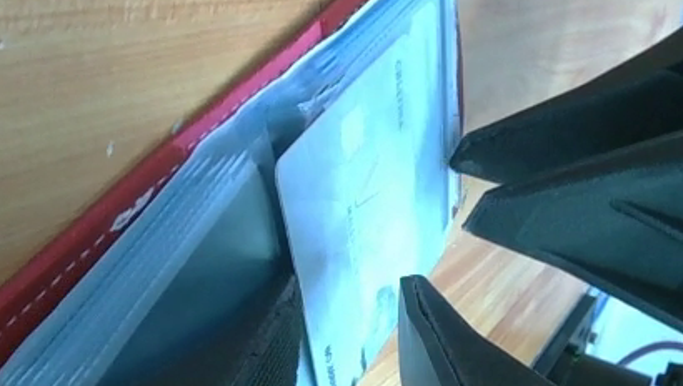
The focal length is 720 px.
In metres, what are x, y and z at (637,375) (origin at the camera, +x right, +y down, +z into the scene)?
(0.196, 0.121, 0.472)

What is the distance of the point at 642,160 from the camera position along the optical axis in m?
0.18

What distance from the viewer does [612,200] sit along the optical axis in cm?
18.4

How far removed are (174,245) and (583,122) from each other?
13.8 centimetres

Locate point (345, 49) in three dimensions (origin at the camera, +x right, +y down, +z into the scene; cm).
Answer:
(0.1, -3.1, 15.5)

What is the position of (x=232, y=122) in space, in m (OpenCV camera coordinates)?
(-0.020, -0.013, 0.133)

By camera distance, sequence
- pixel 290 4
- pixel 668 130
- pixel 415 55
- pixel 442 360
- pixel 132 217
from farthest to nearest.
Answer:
pixel 668 130 → pixel 415 55 → pixel 290 4 → pixel 132 217 → pixel 442 360

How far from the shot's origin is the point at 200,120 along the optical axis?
0.420ft

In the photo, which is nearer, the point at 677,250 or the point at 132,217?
the point at 132,217

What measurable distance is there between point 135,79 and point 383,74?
0.07 m

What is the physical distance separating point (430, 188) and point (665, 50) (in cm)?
7.9

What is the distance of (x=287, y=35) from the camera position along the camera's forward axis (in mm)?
148

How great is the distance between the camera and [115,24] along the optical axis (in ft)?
0.36

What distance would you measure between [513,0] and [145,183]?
176 mm

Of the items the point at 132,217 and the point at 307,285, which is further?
the point at 307,285

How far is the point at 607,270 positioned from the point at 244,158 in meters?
0.12

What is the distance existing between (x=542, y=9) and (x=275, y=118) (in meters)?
0.18

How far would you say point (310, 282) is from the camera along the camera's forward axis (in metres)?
0.16

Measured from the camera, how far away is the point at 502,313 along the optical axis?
0.36 m

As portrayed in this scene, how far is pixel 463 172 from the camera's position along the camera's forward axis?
21.7 centimetres

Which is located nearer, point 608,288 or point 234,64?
point 234,64

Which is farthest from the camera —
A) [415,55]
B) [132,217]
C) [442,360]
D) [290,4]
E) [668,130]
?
[668,130]

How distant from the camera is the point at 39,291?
0.11 metres
